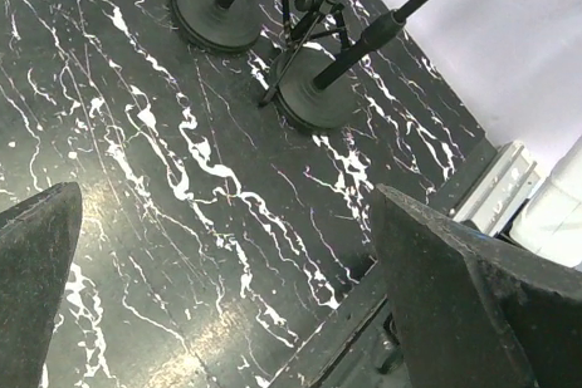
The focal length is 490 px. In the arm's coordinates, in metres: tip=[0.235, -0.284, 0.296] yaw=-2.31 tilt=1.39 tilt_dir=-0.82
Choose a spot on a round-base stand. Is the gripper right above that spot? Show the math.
Round-base stand: pixel (210, 26)
Spot straight below the gripper: (64, 318)
Gap right in the image ~ 0.097 m
Gap up in the image ~ 0.300 m
Image right, in the arm's axes = (cos(yaw), sin(yaw)) = (cos(-2.31), sin(-2.31)) = (-0.674, -0.739)
Image up, in the arm's axes = (-sin(yaw), cos(yaw)) = (0.739, -0.674)
Move = gap right * image right + gap up * image up = 0.097 * (-0.674, -0.739) + 0.300 * (0.739, -0.674) = (0.156, -0.274) m
Target = tip + move = (0.235, -0.284) + (0.156, -0.274) = (0.391, -0.558) m
Length of the move = sqrt(0.156**2 + (-0.274)**2) = 0.315 m
Lined up (within 0.02 m)? 0.315 >= 0.02, so no
